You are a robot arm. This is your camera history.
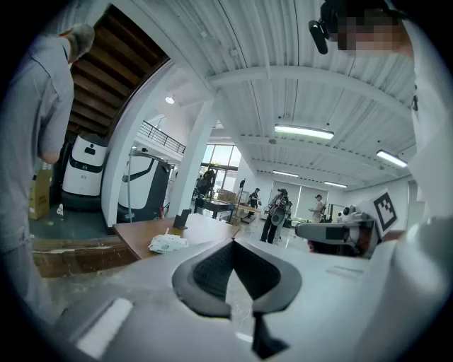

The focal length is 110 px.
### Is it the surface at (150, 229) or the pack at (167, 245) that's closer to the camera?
The pack at (167, 245)

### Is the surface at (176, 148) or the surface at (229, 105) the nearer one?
The surface at (229, 105)

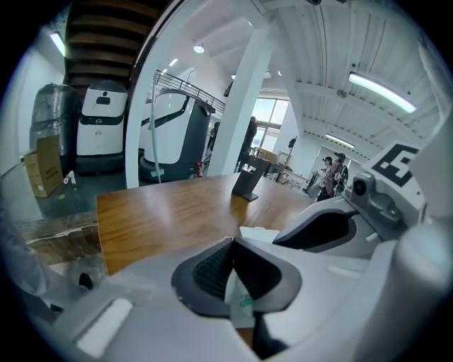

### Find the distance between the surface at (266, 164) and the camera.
0.39 metres

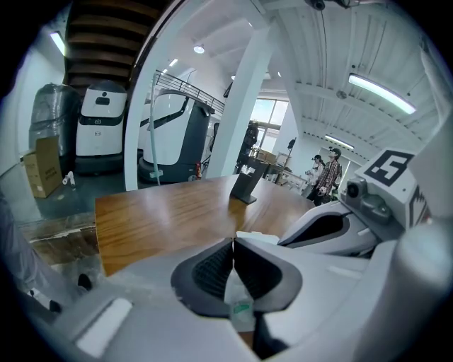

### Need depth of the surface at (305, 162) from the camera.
4.39 metres

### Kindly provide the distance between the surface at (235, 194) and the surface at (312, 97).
3.29 metres

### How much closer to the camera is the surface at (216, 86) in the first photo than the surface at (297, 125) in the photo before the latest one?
1.86 metres

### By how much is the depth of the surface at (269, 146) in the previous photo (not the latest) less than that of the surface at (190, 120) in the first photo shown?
1.21 metres

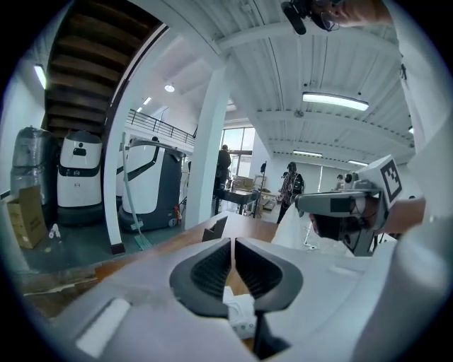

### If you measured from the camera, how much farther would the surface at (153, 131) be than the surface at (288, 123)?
1.99 metres

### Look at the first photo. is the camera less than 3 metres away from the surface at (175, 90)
No

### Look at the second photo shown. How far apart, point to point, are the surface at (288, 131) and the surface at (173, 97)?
5.34 metres

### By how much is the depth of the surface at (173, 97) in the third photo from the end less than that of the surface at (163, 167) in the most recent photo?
0.29 metres

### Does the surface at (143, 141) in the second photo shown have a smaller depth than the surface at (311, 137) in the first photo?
Yes

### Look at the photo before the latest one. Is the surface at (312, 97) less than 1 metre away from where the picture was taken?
No

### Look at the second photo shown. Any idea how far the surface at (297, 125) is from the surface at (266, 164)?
4.40 metres

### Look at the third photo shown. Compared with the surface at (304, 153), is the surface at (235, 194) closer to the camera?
Yes

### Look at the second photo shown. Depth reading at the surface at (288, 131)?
4.55 metres

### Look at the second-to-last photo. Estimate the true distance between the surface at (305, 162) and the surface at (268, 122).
2.81 metres

